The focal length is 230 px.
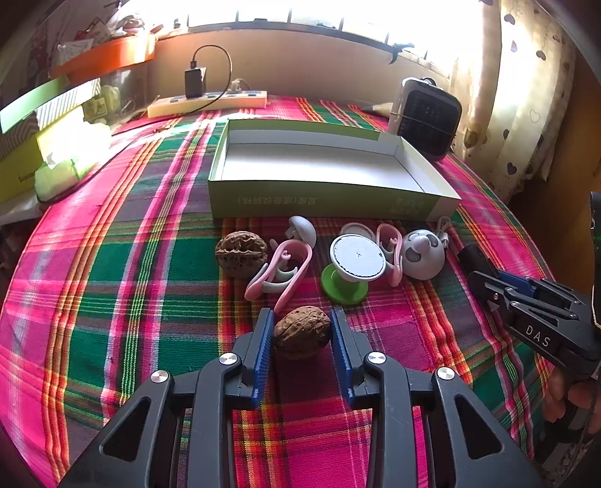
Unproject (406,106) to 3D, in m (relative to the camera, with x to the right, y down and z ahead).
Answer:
(0.164, -0.231, 0.277)

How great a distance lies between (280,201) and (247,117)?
26.7 cm

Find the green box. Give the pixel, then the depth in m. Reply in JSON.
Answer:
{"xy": [323, 199], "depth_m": 0.177}

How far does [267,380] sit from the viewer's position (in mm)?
107

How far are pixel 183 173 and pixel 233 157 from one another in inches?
2.33

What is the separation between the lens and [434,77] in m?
0.474

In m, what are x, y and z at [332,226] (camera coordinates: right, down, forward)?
(0.027, -0.024, 0.188)

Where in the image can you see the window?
[337,15]

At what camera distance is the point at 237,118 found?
1.088 ft

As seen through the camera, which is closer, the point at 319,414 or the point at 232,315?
the point at 319,414

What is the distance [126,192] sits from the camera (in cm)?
18.6

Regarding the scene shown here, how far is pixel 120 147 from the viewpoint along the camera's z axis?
0.246 meters

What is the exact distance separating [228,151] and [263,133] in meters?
0.050

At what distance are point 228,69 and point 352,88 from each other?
1.147 feet

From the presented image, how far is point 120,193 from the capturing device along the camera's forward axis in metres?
0.184

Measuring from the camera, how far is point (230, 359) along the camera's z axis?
0.077m

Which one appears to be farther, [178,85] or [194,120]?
[178,85]

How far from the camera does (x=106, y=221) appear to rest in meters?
0.158

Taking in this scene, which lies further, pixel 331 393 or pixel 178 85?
pixel 178 85
